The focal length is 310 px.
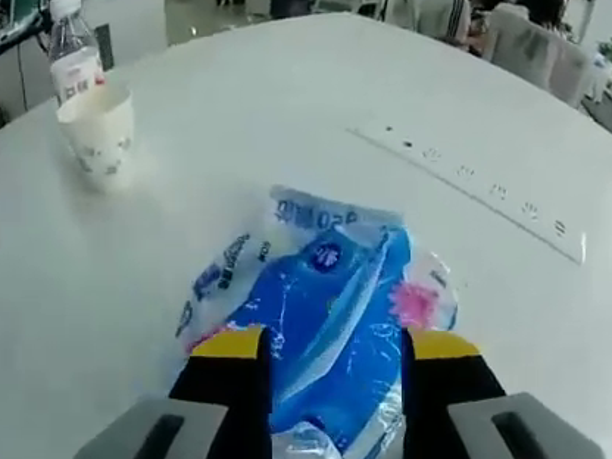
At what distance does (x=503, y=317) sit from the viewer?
190mm

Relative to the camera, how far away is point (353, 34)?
24.23 inches

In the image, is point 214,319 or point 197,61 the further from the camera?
point 197,61

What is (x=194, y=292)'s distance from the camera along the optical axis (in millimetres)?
184

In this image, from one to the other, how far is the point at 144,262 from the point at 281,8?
359.0cm

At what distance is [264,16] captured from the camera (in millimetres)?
3312

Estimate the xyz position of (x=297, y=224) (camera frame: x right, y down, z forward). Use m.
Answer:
(-0.006, -0.004, 0.219)

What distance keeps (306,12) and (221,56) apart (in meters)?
2.895

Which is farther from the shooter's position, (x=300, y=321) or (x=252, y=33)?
(x=252, y=33)

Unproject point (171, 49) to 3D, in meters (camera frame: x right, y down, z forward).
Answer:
(-0.275, -0.342, 0.497)

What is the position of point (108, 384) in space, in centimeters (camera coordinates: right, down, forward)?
(-12.2, 9.8, 14.5)

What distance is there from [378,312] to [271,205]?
0.365ft

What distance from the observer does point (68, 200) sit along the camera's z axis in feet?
0.770

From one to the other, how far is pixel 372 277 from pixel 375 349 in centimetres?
3.8

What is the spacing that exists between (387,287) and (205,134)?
0.809 feet

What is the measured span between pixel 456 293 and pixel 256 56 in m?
0.476

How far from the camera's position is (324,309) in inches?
6.27

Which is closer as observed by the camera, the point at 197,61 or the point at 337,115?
the point at 337,115

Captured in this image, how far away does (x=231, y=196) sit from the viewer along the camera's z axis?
25.3cm

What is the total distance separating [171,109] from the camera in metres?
0.343

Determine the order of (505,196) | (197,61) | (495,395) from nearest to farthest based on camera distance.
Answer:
(495,395)
(505,196)
(197,61)

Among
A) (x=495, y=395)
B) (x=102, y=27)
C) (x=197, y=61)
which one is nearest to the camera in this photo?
(x=495, y=395)

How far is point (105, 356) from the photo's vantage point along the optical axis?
0.513 feet
